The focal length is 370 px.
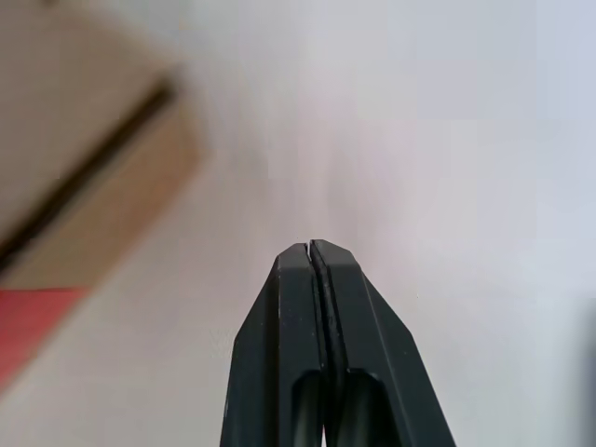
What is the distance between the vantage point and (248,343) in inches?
2.41

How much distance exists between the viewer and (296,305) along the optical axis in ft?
0.216

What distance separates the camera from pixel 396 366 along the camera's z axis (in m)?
0.059

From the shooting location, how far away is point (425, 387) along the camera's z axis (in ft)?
0.188

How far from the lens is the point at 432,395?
5.7 centimetres

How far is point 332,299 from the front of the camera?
6.7cm

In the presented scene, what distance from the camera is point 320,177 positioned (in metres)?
0.128

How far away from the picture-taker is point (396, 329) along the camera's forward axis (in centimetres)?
6.4
